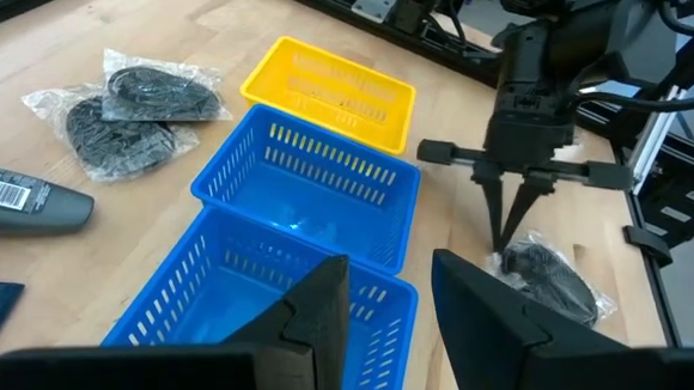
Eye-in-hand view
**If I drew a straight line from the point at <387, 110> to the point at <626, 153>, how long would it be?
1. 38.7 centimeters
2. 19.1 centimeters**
1

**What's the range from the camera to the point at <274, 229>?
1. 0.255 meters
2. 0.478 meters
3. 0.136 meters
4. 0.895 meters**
1

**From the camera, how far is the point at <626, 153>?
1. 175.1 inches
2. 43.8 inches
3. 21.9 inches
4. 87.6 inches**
3

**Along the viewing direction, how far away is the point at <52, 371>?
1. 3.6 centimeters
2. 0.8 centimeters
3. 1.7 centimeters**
1

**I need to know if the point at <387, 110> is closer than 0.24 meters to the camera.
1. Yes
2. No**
2

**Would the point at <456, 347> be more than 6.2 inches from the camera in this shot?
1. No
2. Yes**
1

